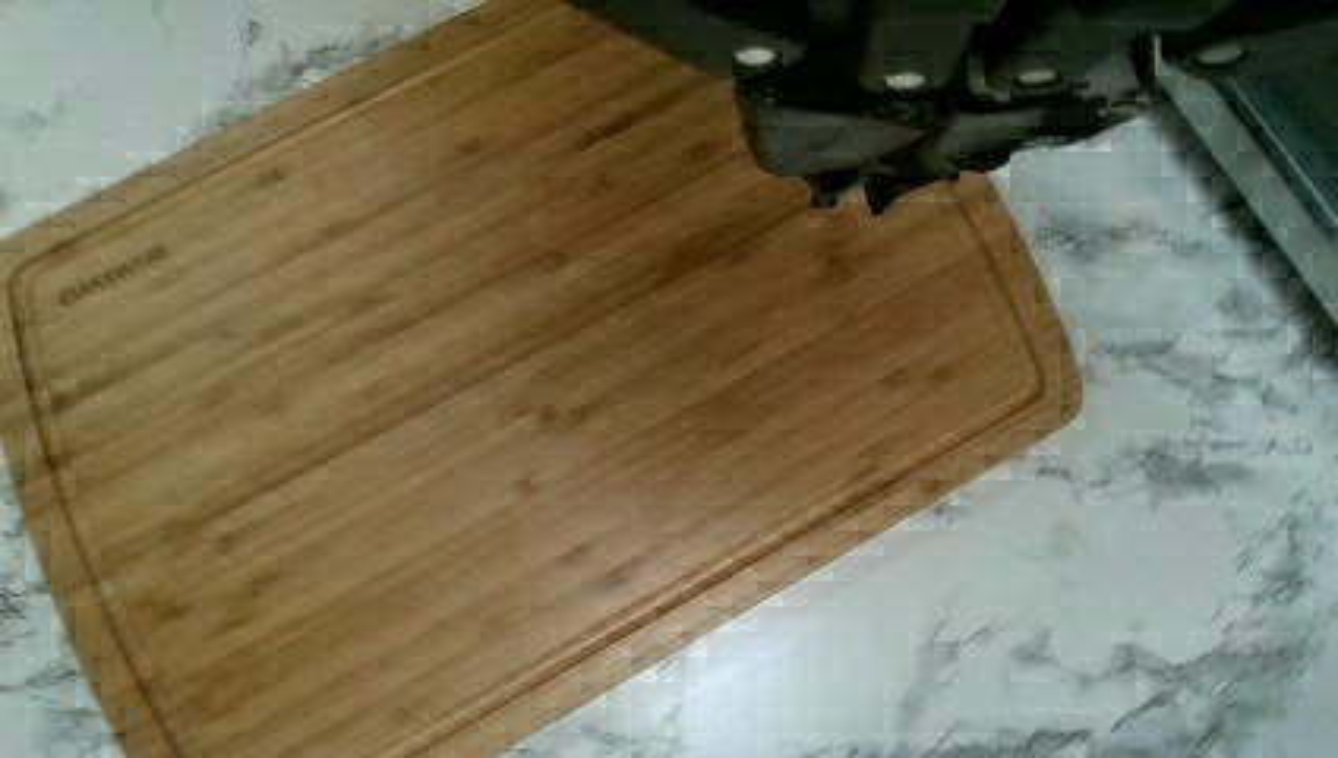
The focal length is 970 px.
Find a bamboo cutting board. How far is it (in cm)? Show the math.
Position in the image: (471, 386)
Opposite edges: (58, 593), (820, 211)
Apparent span = √((820 - 58)² + (593 - 211)²) = 852 px
Actual span ≈ 35.3 cm
Distance = focal length · actual span / apparent span = 970 · 35.3 / 852 = 40.2 cm
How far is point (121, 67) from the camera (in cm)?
46.0
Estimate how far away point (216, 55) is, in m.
0.463
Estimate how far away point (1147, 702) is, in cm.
40.2
